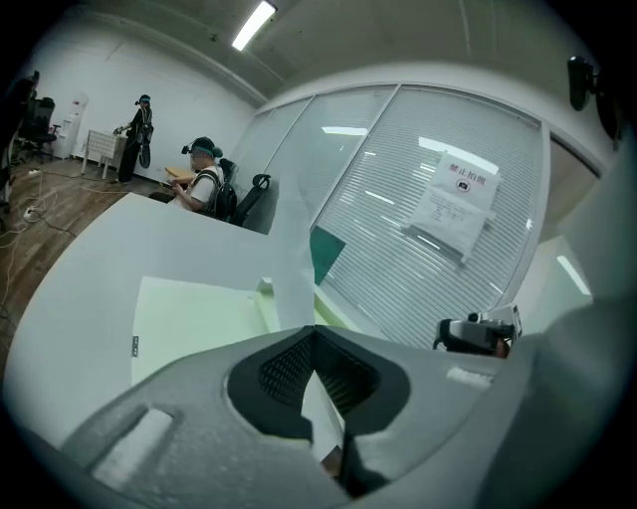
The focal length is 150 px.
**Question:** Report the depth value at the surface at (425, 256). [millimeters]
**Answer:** Approximately 628 mm.

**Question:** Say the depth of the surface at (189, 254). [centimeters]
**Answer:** Approximately 40.1 cm.

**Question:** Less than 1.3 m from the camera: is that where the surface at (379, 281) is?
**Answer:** Yep.

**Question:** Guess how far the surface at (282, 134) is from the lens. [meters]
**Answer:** Approximately 1.626 m.

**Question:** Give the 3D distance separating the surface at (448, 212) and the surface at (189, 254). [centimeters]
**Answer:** Approximately 105.8 cm.

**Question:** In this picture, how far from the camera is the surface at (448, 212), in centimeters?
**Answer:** Approximately 56.2 cm.

